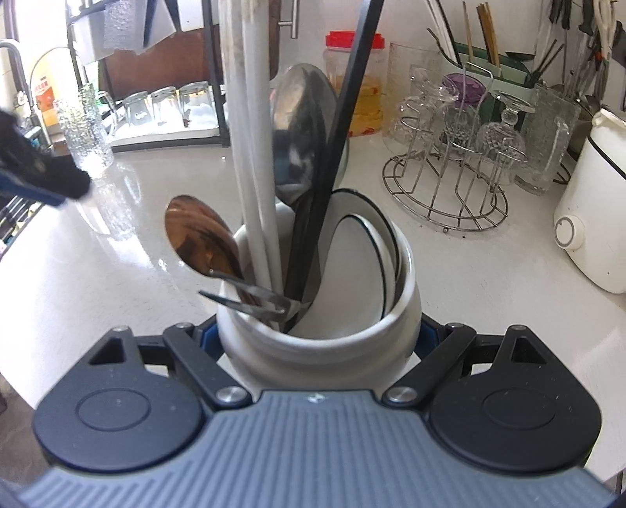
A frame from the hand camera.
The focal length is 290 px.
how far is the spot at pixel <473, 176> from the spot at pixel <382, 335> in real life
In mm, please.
333 mm

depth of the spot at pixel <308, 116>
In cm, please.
8.7 cm

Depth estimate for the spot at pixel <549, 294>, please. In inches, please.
8.7 in

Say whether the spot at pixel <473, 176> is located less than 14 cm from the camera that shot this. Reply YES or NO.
NO

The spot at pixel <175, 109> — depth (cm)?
43.6 cm

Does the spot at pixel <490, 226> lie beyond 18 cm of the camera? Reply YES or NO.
YES

